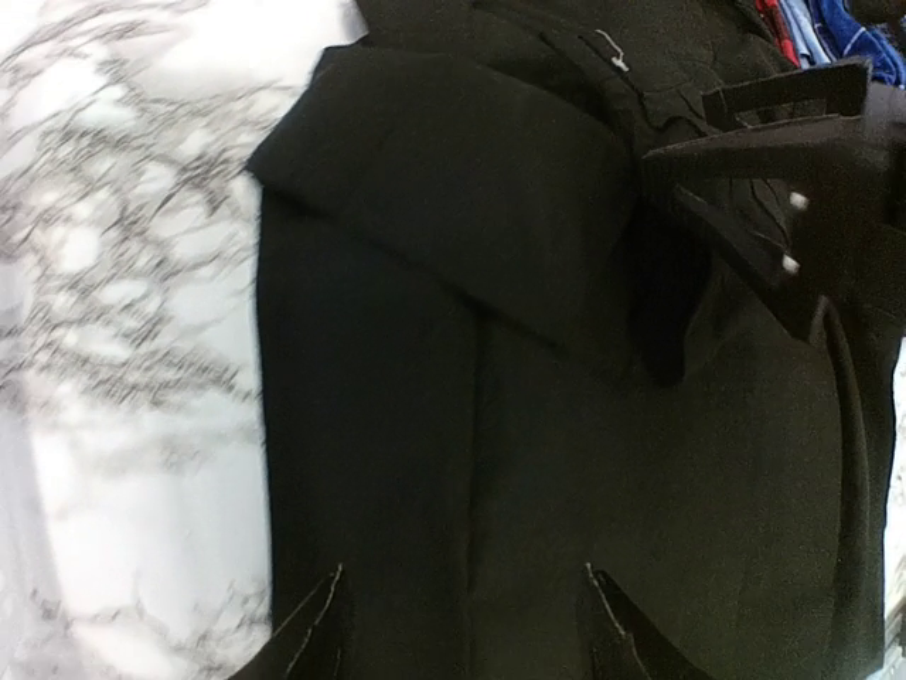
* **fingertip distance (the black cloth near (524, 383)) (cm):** 10.7
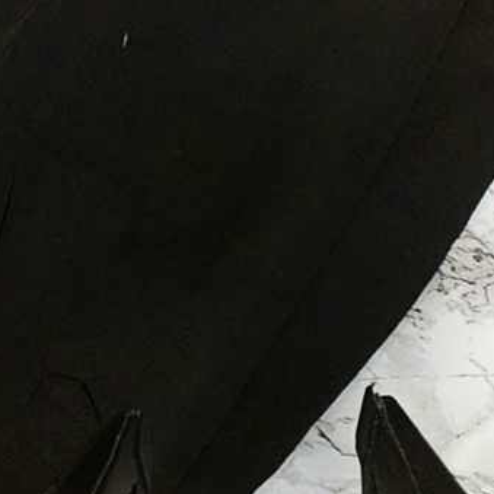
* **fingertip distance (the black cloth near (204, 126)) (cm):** 11.4
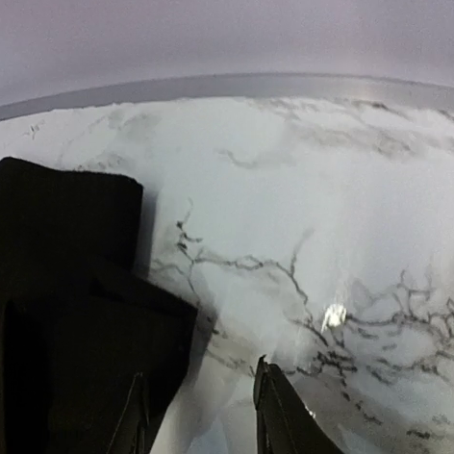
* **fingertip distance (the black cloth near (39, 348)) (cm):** 8.3
